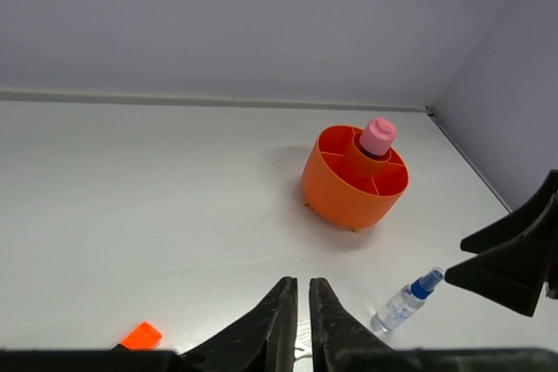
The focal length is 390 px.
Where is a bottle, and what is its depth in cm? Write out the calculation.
Pixel: (409, 300)
Endpoints: (400, 291), (415, 310)
Size in pixels = √((415 - 400)² + (310 - 291)²) = 24 px
Actual size ≈ 2.8 cm
Depth = focal length × actual size / size in pixels = 390 × 2.8 / 24 = 45.5 cm
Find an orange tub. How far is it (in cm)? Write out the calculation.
Pixel: (351, 187)
Endpoints: (310, 154), (393, 204)
Size in pixels = √((393 - 310)² + (204 - 154)²) = 97 px
Actual size ≈ 13.7 cm
Depth = focal length × actual size / size in pixels = 390 × 13.7 / 97 = 55.1 cm
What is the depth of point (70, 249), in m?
0.426
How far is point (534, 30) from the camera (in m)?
0.784
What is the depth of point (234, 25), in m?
0.617
